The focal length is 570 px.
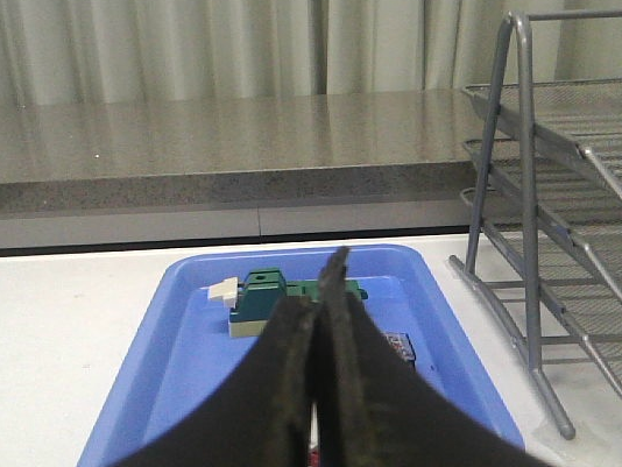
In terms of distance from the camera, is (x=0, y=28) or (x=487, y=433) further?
(x=0, y=28)

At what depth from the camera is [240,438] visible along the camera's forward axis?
70 mm

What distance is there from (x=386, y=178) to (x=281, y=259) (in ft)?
0.578

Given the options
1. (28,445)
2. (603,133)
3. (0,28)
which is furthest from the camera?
(0,28)

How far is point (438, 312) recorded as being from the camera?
490mm

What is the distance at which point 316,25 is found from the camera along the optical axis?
3.907 feet

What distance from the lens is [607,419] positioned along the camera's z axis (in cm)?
40.3

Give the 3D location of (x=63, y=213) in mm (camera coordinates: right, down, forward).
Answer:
(-300, -24, 699)

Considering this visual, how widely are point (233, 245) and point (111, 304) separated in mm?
183

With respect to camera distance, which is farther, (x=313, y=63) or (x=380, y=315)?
(x=313, y=63)

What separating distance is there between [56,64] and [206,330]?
3.030 ft

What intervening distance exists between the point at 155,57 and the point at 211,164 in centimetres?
60.5

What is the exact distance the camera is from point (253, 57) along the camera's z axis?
1.194 meters

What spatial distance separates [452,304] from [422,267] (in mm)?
46

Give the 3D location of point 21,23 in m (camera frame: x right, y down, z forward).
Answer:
(-0.589, -0.427, 1.153)

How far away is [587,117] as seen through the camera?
59.4 centimetres

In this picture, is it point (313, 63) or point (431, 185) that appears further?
point (313, 63)

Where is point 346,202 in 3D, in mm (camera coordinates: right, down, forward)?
(44, -39, 706)

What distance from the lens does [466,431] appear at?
0.072 m

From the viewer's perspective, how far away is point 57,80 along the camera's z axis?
121.5 centimetres

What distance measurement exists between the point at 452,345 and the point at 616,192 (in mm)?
172

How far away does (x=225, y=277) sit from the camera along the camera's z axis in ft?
1.989

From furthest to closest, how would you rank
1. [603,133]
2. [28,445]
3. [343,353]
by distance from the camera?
[603,133], [28,445], [343,353]
